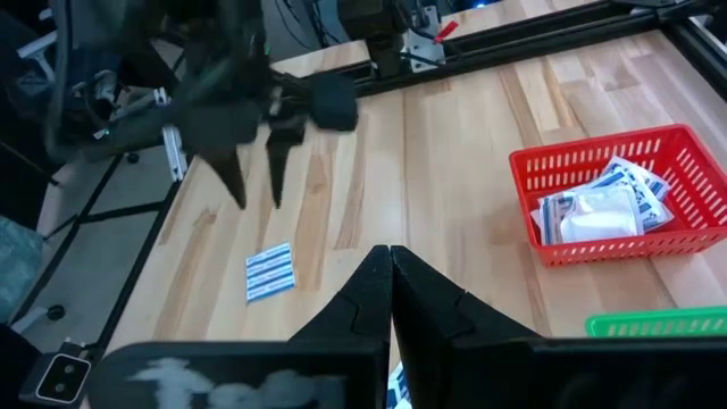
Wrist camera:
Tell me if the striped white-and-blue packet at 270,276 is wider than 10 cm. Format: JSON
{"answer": false}

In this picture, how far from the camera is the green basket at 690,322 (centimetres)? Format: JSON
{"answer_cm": 24.6}

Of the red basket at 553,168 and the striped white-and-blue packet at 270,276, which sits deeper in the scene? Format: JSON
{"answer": "striped white-and-blue packet"}

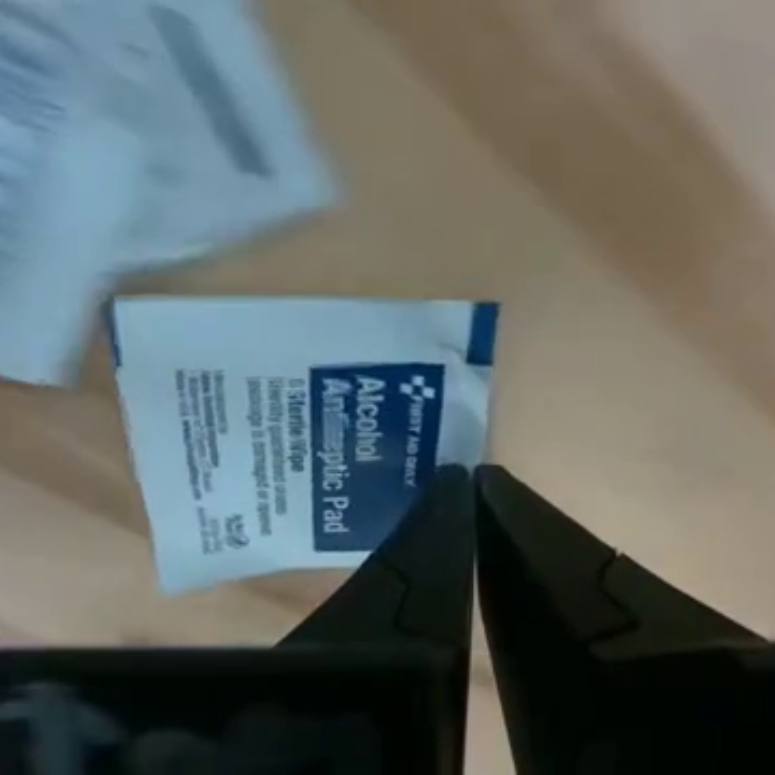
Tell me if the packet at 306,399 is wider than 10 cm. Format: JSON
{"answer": false}

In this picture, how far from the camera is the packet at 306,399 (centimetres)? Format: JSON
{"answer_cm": 10.2}

